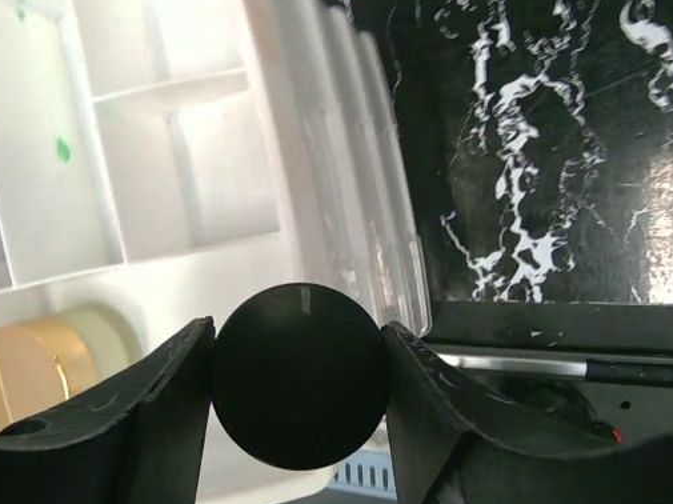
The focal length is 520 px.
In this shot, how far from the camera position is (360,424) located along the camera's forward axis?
0.125 meters

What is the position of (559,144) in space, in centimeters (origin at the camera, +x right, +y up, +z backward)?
(15.2, 7.4, -36.6)

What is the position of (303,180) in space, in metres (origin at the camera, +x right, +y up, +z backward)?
(-0.013, 0.028, -0.204)

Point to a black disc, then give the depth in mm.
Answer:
[299,392], 124 mm

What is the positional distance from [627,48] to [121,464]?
15.30 inches

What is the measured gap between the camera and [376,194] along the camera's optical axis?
1.068 ft

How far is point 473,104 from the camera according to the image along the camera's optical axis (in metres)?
0.380

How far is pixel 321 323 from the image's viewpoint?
12.7 cm

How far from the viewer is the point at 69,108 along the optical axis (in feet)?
0.774

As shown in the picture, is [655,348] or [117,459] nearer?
[117,459]

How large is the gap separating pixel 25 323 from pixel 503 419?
0.686 feet

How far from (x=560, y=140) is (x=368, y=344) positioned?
296 millimetres

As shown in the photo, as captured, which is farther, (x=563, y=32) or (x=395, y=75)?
(x=395, y=75)

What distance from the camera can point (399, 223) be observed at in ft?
1.208

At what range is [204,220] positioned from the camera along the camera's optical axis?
0.738ft

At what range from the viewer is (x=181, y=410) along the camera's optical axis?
0.095 meters

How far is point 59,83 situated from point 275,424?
0.196 metres

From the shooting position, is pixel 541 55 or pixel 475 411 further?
pixel 541 55

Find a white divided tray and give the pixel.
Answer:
(181, 159)
